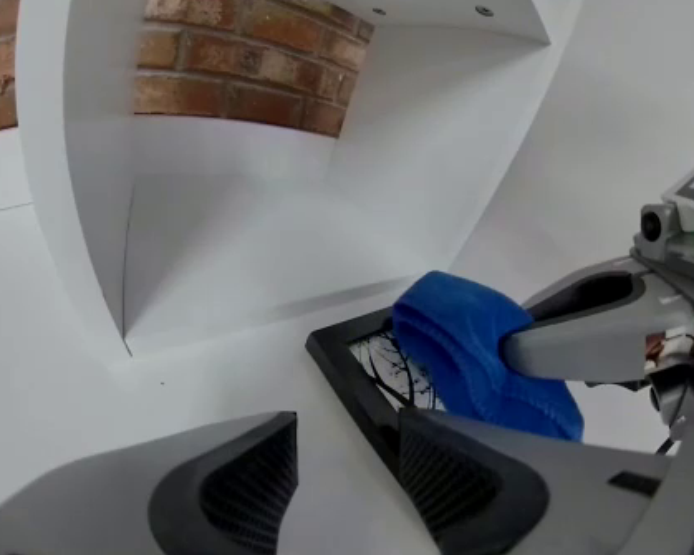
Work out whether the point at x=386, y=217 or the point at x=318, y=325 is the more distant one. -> The more distant is the point at x=386, y=217.
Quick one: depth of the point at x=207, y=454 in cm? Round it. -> Close to 6 cm.
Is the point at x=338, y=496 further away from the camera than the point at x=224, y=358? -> no
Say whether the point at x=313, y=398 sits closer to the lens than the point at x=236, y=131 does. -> yes
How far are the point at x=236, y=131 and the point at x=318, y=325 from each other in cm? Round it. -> The distance is about 25 cm.
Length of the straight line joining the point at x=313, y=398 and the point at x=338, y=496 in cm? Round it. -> That's roughly 5 cm.
